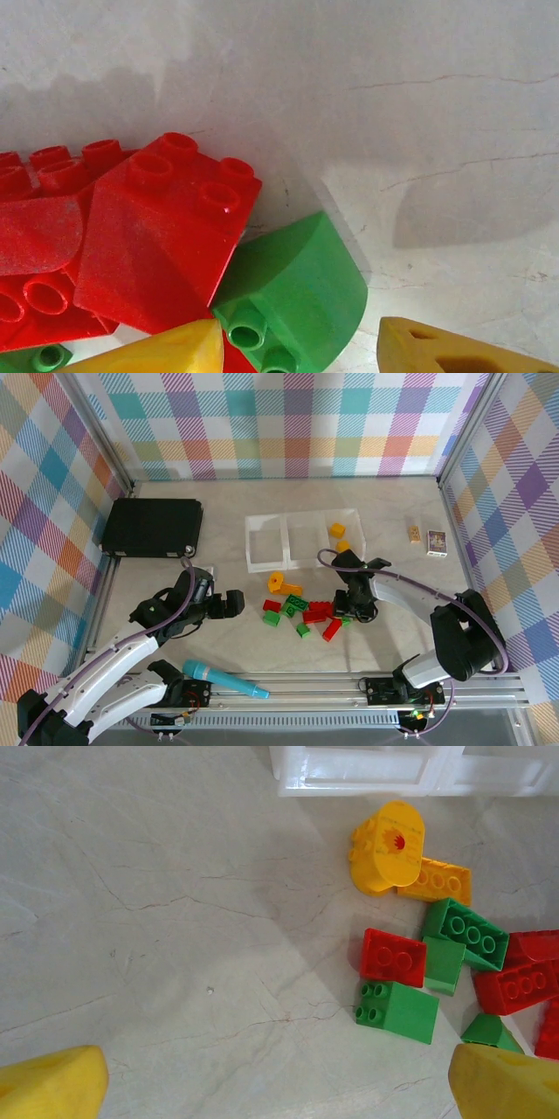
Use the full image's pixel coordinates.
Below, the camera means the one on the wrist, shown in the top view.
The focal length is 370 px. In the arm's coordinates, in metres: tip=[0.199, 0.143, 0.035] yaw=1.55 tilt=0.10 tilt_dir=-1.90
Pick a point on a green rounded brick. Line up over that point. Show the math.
Green rounded brick: pixel (302, 287)
Going straight down, the gripper lands at: (299, 338)
Error right in the picture: about 0.000 m
Error up in the picture: about 0.012 m
Picture right, in the arm's axes = (cos(yaw), sin(yaw)) = (cos(1.55), sin(1.55)) = (0.021, 1.000)
Picture up, in the arm's axes = (-sin(yaw), cos(yaw)) = (-1.000, 0.021)
Move = error right * picture right + error up * picture up = 0.000 * (0.021, 1.000) + 0.012 * (-1.000, 0.021) = (-0.012, 0.000) m
Goal = tip + move = (0.199, 0.143) + (-0.012, 0.000) = (0.187, 0.143) m
Distance to move = sqrt((-0.012)^2 + 0.000^2) = 0.012 m
Lined up before moving (within 0.02 m)? 0.012 < 0.02, so yes
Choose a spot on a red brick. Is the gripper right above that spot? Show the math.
Red brick: pixel (168, 228)
Going straight down, the gripper lands at: (299, 338)
Error right in the picture: about -0.027 m
Error up in the picture: about 0.033 m
Picture right, in the arm's axes = (cos(yaw), sin(yaw)) = (cos(1.55), sin(1.55)) = (0.021, 1.000)
Picture up, in the arm's axes = (-sin(yaw), cos(yaw)) = (-1.000, 0.021)
Move = error right * picture right + error up * picture up = -0.027 * (0.021, 1.000) + 0.033 * (-1.000, 0.021) = (-0.034, -0.026) m
Goal = tip + move = (0.199, 0.143) + (-0.034, -0.026) = (0.165, 0.117) m
Distance to move = sqrt((-0.034)^2 + (-0.026)^2) = 0.043 m
Lined up (within 0.02 m)? 0.043 >= 0.02, so no
